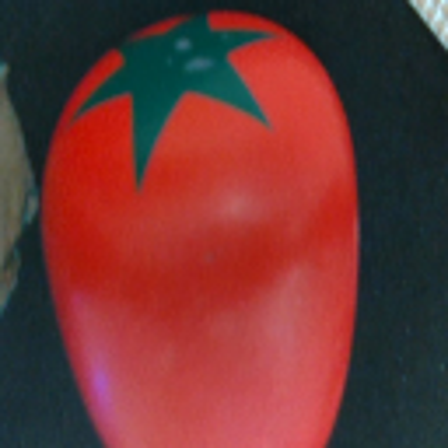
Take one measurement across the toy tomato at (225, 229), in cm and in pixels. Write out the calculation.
True size: about 4.6 cm
Edge pixels: (43, 229), (355, 229)
Apparent size = 355 - 43 = 312 px
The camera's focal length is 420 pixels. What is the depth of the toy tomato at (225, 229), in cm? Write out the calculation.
Depth = focal length * true size / apparent size = 420 * 4.6 / 312 = 6.2 cm
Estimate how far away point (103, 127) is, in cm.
6.0
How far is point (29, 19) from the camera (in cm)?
7.3
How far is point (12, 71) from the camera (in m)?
0.08
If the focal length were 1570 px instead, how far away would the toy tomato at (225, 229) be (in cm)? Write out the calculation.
Depth = focal length * true size / apparent size = 1570 * 4.6 / 312 = 23.1 cm
